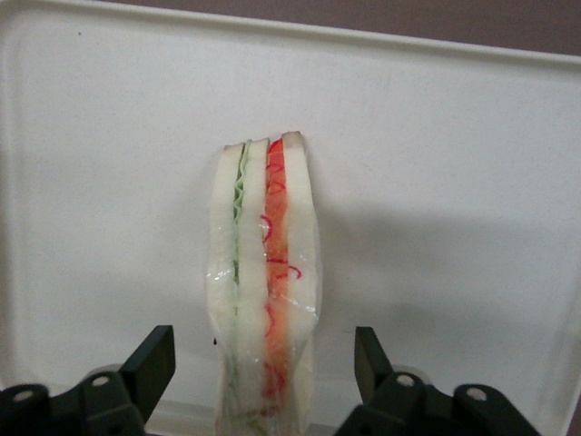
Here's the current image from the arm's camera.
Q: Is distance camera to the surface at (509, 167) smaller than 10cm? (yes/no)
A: No
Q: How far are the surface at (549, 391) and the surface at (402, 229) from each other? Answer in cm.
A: 14.5
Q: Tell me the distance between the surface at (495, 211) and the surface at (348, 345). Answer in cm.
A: 12.3
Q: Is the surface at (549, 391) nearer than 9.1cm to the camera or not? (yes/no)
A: No
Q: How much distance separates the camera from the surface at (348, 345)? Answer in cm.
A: 23.1
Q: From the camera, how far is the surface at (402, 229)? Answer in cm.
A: 21.2
